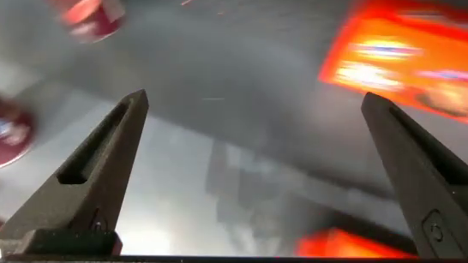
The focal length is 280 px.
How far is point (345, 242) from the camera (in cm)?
23.6
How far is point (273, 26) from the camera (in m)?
0.35
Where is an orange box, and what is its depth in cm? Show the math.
Location: (420, 52)
Edge pixels: (415, 106), (441, 5)
Apparent size = sqrt((441 - 415)**2 + (106 - 5)**2) = 104 px
Physical size ~ 10.7 cm
Depth = focal length * physical size / apparent size = 280 * 10.7 / 104 = 28.8 cm
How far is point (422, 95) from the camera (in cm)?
30.1
